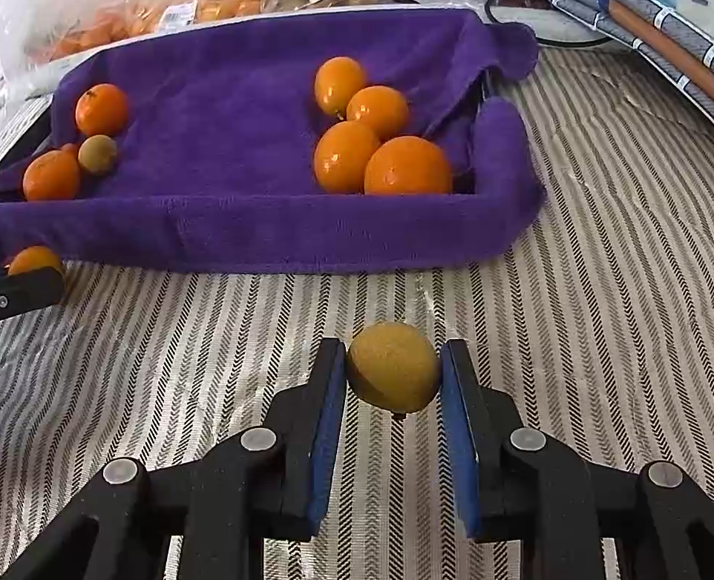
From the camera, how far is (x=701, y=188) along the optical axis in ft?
0.641

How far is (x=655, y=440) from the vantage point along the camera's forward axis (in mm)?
133

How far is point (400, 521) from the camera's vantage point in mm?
134

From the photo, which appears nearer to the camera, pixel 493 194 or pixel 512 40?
pixel 493 194

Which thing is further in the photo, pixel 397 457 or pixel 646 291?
pixel 646 291

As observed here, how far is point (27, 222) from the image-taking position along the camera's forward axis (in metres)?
0.207

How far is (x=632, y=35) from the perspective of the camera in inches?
9.05

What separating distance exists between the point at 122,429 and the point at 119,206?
99 mm

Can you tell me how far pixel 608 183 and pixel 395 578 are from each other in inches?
8.13

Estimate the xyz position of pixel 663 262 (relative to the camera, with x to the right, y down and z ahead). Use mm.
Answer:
(139, -9, 175)

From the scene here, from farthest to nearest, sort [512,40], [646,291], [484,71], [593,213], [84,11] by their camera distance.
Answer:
[84,11]
[512,40]
[484,71]
[593,213]
[646,291]

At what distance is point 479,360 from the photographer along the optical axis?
0.164 meters

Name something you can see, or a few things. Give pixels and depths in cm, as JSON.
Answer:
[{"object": "striped bedcover", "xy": [681, 288], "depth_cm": 16.5}, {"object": "small yellowish fruit", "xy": [393, 366], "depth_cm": 11.0}]

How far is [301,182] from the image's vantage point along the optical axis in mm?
224

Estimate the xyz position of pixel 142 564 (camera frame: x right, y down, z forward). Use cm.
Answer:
(-3.5, 4.6, 5.9)

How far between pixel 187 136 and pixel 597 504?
28.8cm

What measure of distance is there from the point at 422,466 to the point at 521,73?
0.820 ft

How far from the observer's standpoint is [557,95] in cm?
26.1
